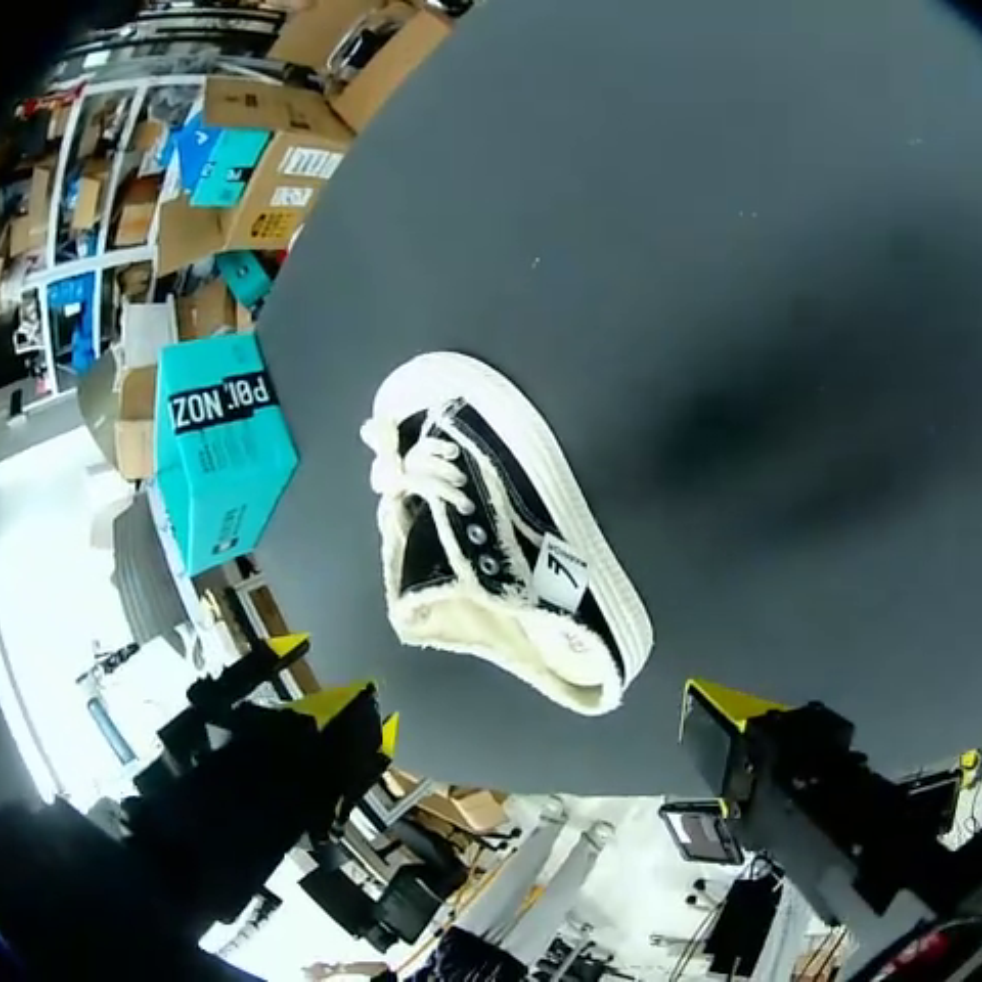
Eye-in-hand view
From the image, the width of the shoe is estimated at 0.138m.
Seen from the camera, the shoe lies at a depth of 0.230m.
The distance separating the teal shoebox seen at (226,467) and the shoe seen at (502,541) is roughly 0.373m.
